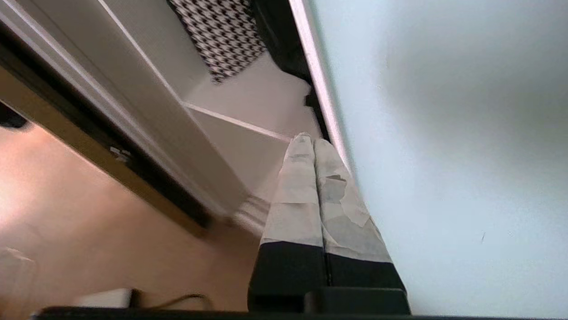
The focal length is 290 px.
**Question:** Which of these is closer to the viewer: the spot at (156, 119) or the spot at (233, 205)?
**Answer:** spot at (156, 119)

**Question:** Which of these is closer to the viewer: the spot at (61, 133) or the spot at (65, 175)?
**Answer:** spot at (61, 133)

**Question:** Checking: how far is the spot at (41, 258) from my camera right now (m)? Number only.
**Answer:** 1.27

